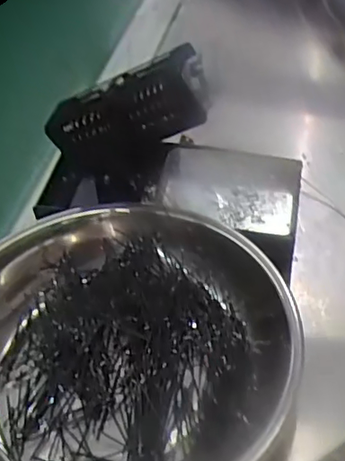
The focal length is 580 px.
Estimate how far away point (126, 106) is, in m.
0.323
